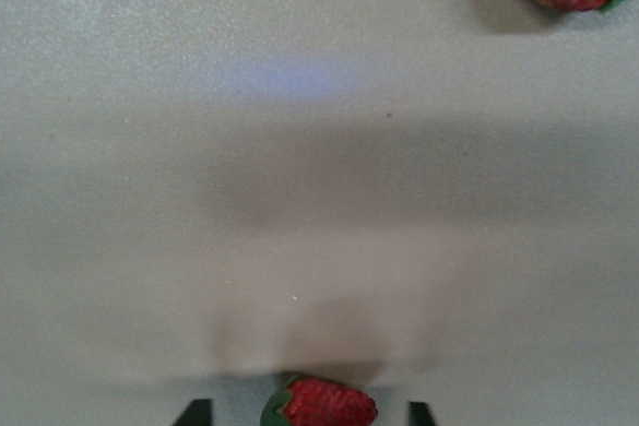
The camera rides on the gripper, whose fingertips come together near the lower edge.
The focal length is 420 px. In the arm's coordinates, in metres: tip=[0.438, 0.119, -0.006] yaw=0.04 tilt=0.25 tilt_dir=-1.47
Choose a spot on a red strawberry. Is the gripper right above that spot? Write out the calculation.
Red strawberry: pixel (315, 419)
Where the gripper would land: (313, 417)
Offset right in the image: about 0.003 m
Offset up in the image: about 0.022 m
Image right, in the arm's axes = (cos(yaw), sin(yaw)) = (cos(0.04), sin(0.04)) = (0.999, 0.040)
Image up, in the arm's axes = (-sin(yaw), cos(yaw)) = (-0.040, 0.999)
Move = offset right * image right + offset up * image up = 0.003 * (0.999, 0.040) + 0.022 * (-0.040, 0.999) = (0.002, 0.022) m
Target = tip + move = (0.438, 0.119) + (0.002, 0.022) = (0.440, 0.141) m
Distance to move = sqrt(0.002^2 + 0.022^2) = 0.022 m
Lined up (within 0.02 m)? 0.022 >= 0.02, so no
